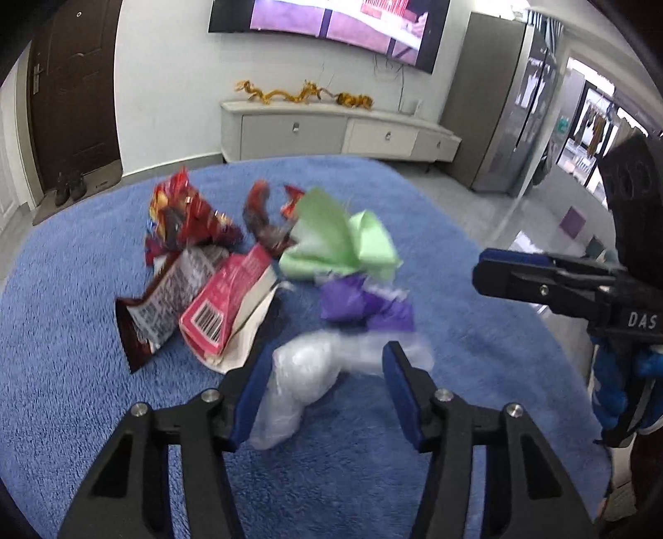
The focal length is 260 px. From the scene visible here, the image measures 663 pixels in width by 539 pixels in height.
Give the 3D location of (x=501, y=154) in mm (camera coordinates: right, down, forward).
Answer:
(1502, -1080, 1632)

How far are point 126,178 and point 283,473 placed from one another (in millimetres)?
1596

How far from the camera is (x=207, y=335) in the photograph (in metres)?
0.131

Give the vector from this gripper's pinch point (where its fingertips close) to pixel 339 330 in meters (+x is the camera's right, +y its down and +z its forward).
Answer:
(0.008, 0.000, 0.040)

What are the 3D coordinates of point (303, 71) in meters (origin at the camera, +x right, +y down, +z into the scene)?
(-0.135, -1.174, 1.087)

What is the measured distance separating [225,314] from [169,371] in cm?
5.3

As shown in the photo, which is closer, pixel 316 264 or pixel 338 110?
pixel 316 264

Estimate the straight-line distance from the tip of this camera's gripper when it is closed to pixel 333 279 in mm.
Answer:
51

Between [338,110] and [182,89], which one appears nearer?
[182,89]

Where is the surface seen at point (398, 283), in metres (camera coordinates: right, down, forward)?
(0.060, 0.004, 0.210)

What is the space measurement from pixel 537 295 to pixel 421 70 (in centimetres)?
202.0

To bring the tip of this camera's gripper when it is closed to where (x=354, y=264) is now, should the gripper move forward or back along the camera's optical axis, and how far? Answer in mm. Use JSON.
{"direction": "forward", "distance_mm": 36}

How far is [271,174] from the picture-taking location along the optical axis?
30.3 centimetres

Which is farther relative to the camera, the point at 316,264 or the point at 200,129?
the point at 200,129

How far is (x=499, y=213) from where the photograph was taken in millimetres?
1729

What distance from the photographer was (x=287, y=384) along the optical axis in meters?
0.117

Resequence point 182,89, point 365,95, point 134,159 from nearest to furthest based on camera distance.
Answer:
point 182,89 < point 134,159 < point 365,95

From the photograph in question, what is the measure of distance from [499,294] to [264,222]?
0.168 metres

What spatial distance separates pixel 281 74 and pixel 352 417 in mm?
1535

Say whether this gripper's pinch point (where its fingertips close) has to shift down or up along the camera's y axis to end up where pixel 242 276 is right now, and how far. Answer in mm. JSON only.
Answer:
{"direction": "up", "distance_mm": 37}

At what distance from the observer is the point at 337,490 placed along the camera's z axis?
100mm

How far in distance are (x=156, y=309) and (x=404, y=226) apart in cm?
25.2

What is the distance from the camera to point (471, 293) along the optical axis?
0.220 metres

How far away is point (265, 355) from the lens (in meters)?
0.105

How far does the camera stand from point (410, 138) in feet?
4.904

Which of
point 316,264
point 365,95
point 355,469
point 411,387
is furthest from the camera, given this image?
point 365,95

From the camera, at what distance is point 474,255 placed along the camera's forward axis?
266 mm
